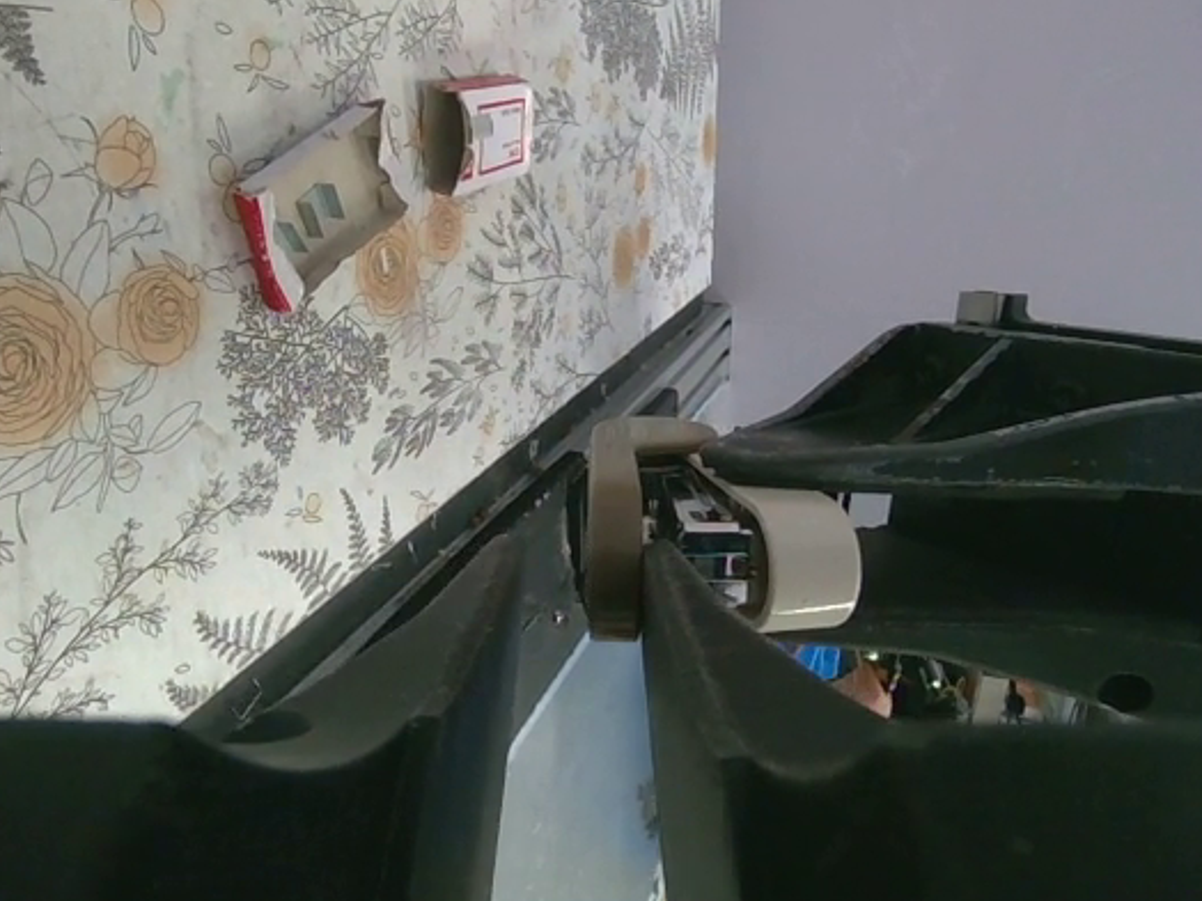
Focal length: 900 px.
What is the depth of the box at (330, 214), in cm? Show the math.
True size ≈ 3.8 cm
Endpoints: (289, 151), (355, 251)
Apparent size = √((355 - 289)² + (251 - 151)²) = 120 px
Depth = focal length · true size / apparent size = 900 · 3.8 / 120 = 28.5 cm
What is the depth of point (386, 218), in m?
0.305
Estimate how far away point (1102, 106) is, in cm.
69.2
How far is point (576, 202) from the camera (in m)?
0.482
